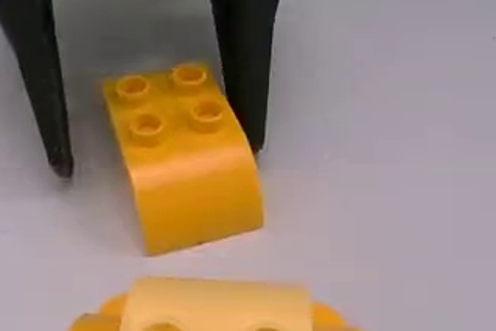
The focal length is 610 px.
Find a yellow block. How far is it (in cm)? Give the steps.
Position in the image: (182, 139)
Edges: (128, 169), (244, 138)
Size in pixels = sqrt((244 - 128)^2 + (169 - 138)^2) = 120 px
Physical size ≈ 3.1 cm
Depth = focal length * physical size / size in pixels = 610 * 3.1 / 120 = 15.8 cm
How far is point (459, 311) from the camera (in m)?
0.148
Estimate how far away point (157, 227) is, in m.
0.155
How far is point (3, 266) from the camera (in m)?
0.157
